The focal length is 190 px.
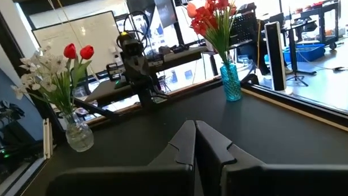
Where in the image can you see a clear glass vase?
[78,134]

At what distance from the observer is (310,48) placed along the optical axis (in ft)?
10.85

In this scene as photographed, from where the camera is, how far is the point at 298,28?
2781 mm

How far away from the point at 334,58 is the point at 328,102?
1662 mm

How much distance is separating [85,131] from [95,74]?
8.852 ft

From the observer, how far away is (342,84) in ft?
7.36

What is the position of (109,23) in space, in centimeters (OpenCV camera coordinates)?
(-104.6, -122.0, 301.8)

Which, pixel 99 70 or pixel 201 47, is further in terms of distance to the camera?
pixel 99 70

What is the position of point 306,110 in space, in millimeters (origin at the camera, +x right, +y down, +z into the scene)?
(317, 29, 427)

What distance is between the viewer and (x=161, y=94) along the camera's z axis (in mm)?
790

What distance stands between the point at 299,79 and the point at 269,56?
0.95 meters

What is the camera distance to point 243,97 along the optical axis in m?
0.62

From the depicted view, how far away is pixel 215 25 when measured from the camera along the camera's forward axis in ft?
1.71

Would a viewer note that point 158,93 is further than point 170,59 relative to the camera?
No

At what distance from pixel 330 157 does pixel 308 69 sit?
3410mm

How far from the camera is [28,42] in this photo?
113.69 inches

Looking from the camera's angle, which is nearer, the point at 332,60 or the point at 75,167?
the point at 75,167

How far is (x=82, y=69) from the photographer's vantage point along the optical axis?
0.58 m
